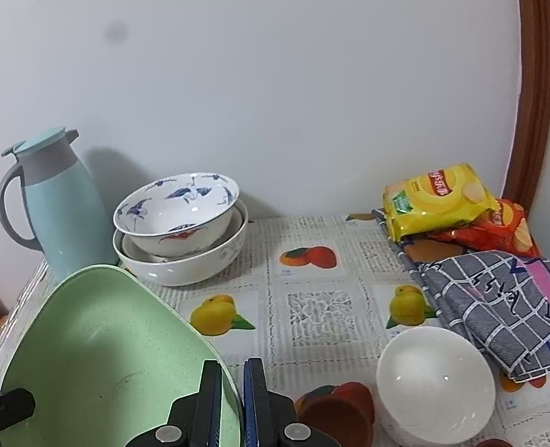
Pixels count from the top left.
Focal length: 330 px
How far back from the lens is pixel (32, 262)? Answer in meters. 0.564
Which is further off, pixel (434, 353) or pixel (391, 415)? pixel (434, 353)
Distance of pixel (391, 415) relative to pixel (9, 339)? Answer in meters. 0.498
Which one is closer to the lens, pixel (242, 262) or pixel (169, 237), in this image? pixel (169, 237)
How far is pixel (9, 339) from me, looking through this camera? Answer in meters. 0.339
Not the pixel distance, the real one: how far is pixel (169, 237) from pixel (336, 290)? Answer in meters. 0.217
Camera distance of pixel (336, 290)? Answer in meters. 0.409
